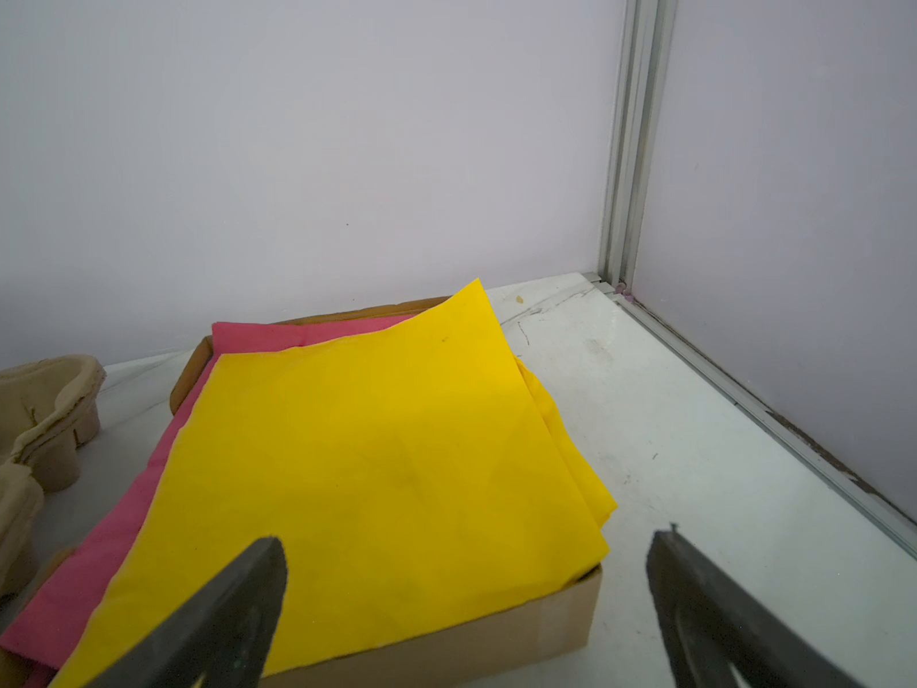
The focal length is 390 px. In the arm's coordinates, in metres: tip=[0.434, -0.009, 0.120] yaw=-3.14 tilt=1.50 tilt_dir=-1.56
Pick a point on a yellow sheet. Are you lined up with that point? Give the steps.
Yellow sheet: pixel (424, 488)
Spot straight below the gripper: below the image
Error right in the image ~ -0.022 m
Error up in the image ~ 0.064 m
Image right, in the arm's axes = (cos(yaw), sin(yaw)) = (cos(-3.14), sin(-3.14)) = (-1.000, -0.002)
Image up, in the arm's axes = (-sin(yaw), cos(yaw)) = (0.002, -1.000)
Move = error right * image right + error up * image up = -0.022 * (-1.000, -0.002) + 0.064 * (0.002, -1.000) = (0.022, -0.064) m
Goal = tip + move = (0.434, -0.009) + (0.022, -0.064) = (0.456, -0.073) m
Distance to move = sqrt(0.022**2 + (-0.064)**2) = 0.068 m
Lined up (within 0.02 m)? 0.068 >= 0.02, so no
